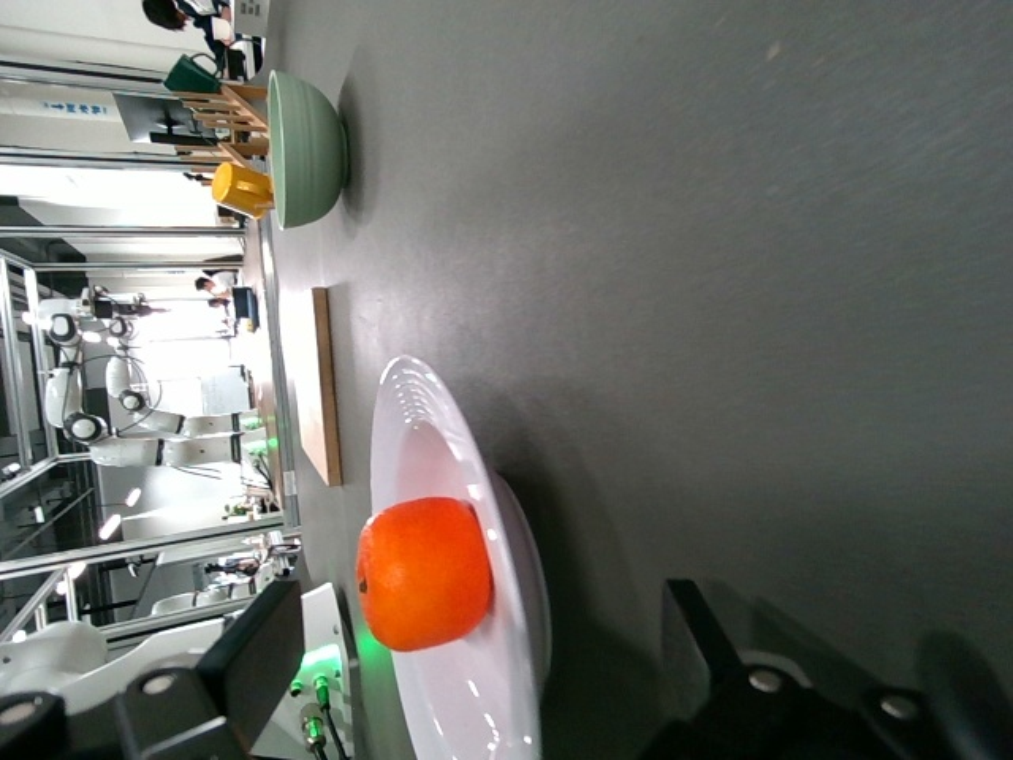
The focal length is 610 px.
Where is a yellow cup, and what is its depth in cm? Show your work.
Pixel: (241, 189)
Opposite edges: (237, 210), (251, 169)
Span in pixels = sqrt((251 - 237)^2 + (210 - 169)^2) = 43 px
Physical span: about 6.6 cm
Depth = focal length * physical span / span in pixels = 610 * 6.6 / 43 = 93.6 cm
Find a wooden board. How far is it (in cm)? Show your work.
Pixel: (314, 364)
Opposite edges: (308, 314), (323, 480)
Span in pixels = sqrt((323 - 308)^2 + (480 - 314)^2) = 167 px
Physical span: about 20.6 cm
Depth = focal length * physical span / span in pixels = 610 * 20.6 / 167 = 75.2 cm
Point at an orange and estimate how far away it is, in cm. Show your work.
Pixel: (423, 573)
Opposite edges: (408, 503), (438, 644)
Span in pixels = sqrt((438 - 408)^2 + (644 - 503)^2) = 144 px
Physical span: about 6.1 cm
Depth = focal length * physical span / span in pixels = 610 * 6.1 / 144 = 25.8 cm
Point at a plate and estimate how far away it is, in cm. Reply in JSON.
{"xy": [469, 689], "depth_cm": 29.9}
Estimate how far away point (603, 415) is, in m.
0.20
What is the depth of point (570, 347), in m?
0.21
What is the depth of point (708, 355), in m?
0.15
